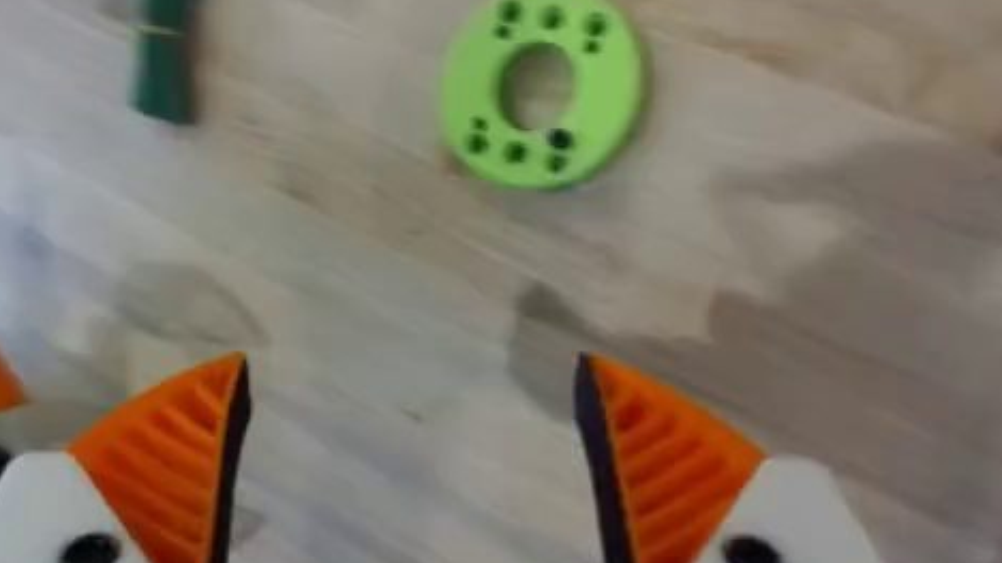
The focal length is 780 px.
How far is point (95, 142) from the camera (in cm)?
46.2
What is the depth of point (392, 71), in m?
0.386
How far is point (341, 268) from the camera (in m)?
0.411
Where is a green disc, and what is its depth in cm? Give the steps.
Position in the image: (544, 13)
Opposite edges: (444, 85), (643, 85)
Size in pixels = 643 - 444 = 199 px
Physical size ≈ 8.7 cm
Distance from the camera = focal length · physical size / size in pixels = 780 · 8.7 / 199 = 34.1 cm
